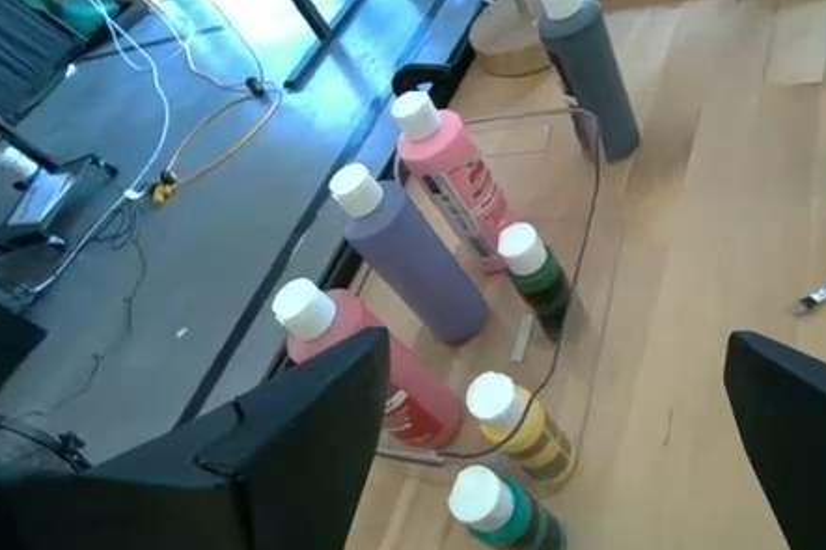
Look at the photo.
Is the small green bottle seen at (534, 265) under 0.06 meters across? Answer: Yes
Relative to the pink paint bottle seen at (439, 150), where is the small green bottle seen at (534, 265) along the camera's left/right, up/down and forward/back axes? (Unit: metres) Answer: Right: 0.062 meters; down: 0.077 meters; back: 0.028 meters
